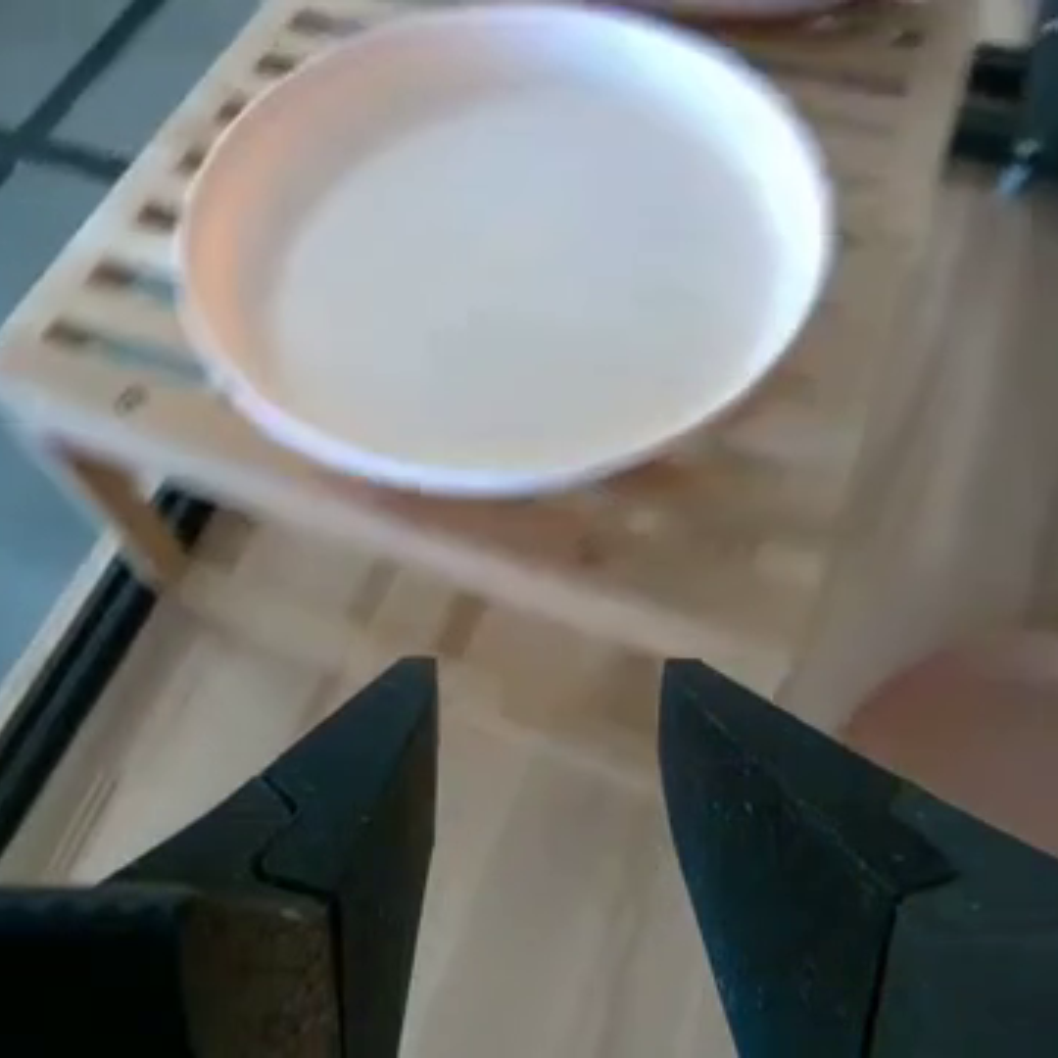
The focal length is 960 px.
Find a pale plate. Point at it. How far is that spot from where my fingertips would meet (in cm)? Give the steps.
Where the fingertips would meet: at (561, 703), depth ≈ 11.0 cm
Pale plate: at (509, 210), depth ≈ 30.1 cm
Ahead = object depth − fingertip depth = 30.1 − 11.0 = 19.1 cm
Right of the fingertips ≈ 0.1 cm
Down from the fingertips ≈ -12.3 cm
Straight-line distance = √(ahead² + right² + down²) = √(19.1² + 0.1² + (-12.3)²) = 22.7 cm
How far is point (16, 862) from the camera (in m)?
0.383
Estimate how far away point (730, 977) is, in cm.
8.5
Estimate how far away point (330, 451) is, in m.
0.242
